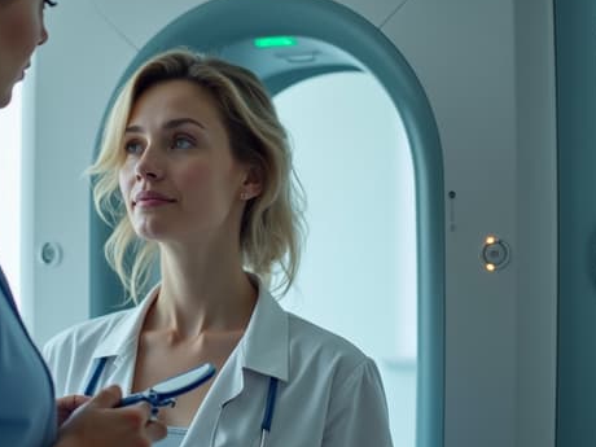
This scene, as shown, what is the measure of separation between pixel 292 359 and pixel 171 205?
0.29 meters

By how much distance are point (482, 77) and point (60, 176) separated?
0.79 m

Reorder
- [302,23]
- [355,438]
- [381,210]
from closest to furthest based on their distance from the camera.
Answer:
[355,438]
[302,23]
[381,210]

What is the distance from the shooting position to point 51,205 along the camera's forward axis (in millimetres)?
1995

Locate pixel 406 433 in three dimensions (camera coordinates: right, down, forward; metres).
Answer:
(0.35, 0.68, 3.54)

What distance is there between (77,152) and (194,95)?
1.20 ft

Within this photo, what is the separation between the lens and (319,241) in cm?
366

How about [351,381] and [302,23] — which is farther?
[302,23]

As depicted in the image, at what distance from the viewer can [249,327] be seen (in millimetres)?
1575

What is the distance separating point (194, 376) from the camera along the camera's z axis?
3.31ft

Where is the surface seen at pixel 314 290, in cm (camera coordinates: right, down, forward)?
(5, 23, 366)

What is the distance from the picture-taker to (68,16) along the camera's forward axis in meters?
2.03

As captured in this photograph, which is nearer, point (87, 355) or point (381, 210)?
point (87, 355)

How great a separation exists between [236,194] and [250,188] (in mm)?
30

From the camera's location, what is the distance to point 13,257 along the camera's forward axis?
10.4 ft

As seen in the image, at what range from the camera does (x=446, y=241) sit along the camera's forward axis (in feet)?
5.72

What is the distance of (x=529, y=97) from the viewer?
5.59 ft

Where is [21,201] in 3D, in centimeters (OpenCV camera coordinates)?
(-81, -6, 317)

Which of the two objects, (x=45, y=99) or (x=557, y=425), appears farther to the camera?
(x=45, y=99)

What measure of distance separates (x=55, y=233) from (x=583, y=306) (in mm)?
939

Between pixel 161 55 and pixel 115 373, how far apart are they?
53cm

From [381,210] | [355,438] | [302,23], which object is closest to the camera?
[355,438]

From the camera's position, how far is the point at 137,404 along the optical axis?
0.95m
